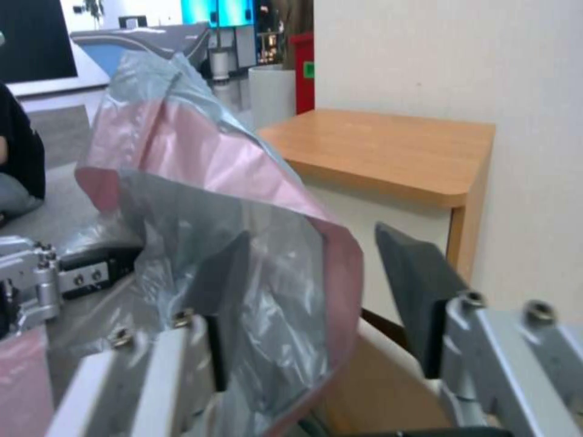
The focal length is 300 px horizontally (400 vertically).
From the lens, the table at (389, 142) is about 51.0 cm away.
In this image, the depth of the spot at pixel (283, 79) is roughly 113.1 cm.
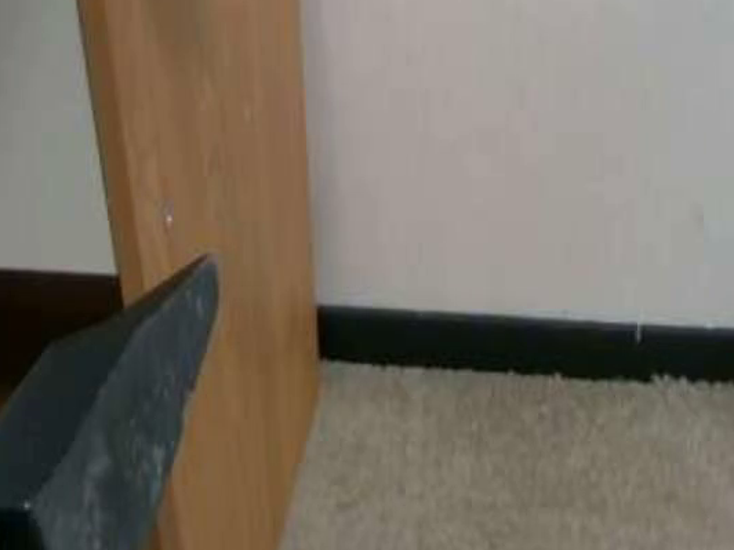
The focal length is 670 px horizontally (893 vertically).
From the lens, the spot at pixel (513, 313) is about 75.9 cm away.
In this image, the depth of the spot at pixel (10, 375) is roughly 67.0 cm.
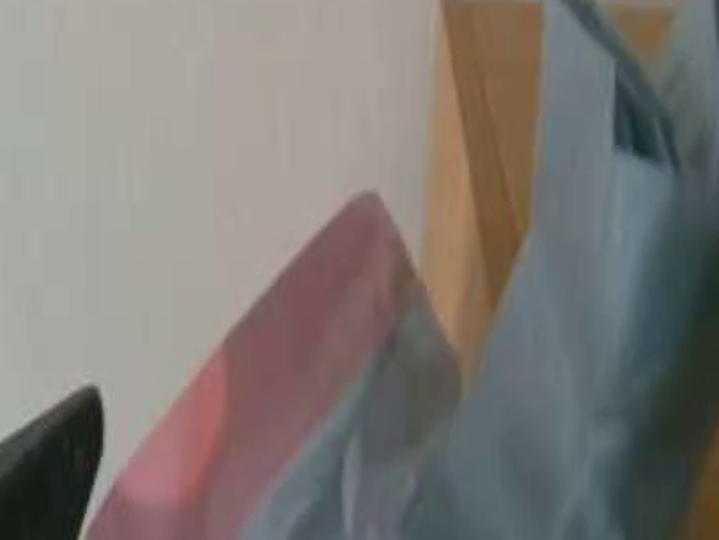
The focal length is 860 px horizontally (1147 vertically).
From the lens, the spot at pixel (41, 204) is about 50.1 cm away.
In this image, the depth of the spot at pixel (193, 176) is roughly 49.5 cm.
